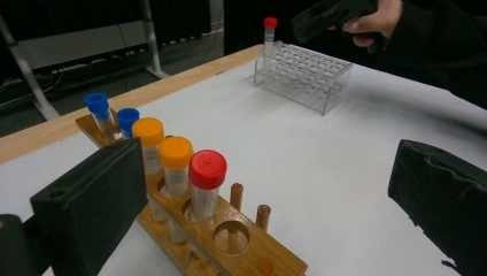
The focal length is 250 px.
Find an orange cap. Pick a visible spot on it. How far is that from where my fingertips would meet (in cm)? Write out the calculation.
Where the fingertips would meet: at (264, 154), depth ≈ 11.4 cm
Orange cap: at (147, 128), depth ≈ 17.1 cm
Forward = object depth − fingertip depth = 17.1 − 11.4 = 5.7 cm
Right of the fingertips ≈ -7.6 cm
Down from the fingertips ≈ -1.4 cm
Total distance = √(forward² + right² + down²) = √(5.7² + (-7.6)² + (-1.4)²) = 9.6 cm
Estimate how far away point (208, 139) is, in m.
0.363
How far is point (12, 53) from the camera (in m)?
1.233
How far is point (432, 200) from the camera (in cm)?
7.2
